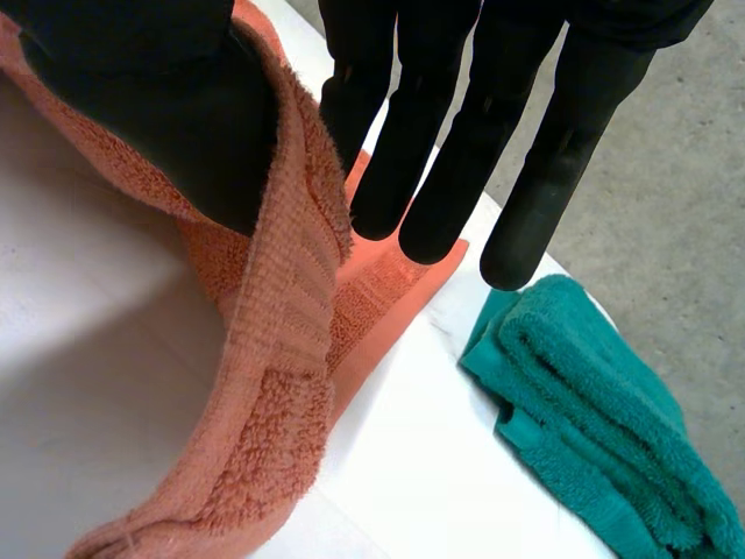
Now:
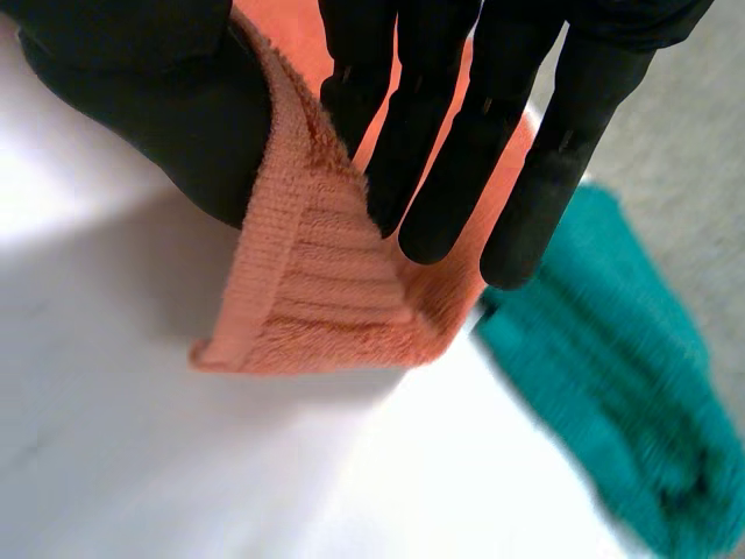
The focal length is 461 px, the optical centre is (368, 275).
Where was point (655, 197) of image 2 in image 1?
[606, 265]
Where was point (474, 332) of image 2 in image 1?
[496, 433]
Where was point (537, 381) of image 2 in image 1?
[557, 469]
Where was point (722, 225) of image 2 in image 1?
[665, 284]
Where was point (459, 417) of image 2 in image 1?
[502, 513]
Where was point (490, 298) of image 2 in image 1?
[507, 401]
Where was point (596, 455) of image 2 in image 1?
[616, 527]
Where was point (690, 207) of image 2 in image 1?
[636, 271]
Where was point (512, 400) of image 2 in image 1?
[538, 486]
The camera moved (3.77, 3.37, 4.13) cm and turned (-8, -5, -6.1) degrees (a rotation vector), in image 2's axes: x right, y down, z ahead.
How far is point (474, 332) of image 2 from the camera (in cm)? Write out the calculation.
Same point in image 1: (496, 433)
Lens distortion: small
With the camera's turn undone = (496, 433) rotated by (8, 5, 6.1) degrees = (520, 382)
Parallax in y = 382 - 332 = 50 px
Pixels from centre = 382 - 275 = 107 px
Depth = (focal length · move down - pixels from centre · move ahead) / parallax = (461 · 3.37 - 107 · 4.13) / 50 = (1553.57 - 441.91) / 50 = 1111.66 / 50 = 22.2 cm
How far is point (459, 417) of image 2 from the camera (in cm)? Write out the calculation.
Same point in image 1: (502, 513)
Lens distortion: small
With the camera's turn undone = (502, 513) rotated by (8, 5, 6.1) degrees = (515, 456)
Parallax in x = 515 - 459 = 56 px
Pixels from centre = 515 - 368 = 147 px
Depth = (focal length · move right - pixels from centre · move ahead) / parallax = (461 · 3.77 - 147 · 4.13) / 56 = (1737.97 - 607.11) / 56 = 1130.86 / 56 = 20.2 cm
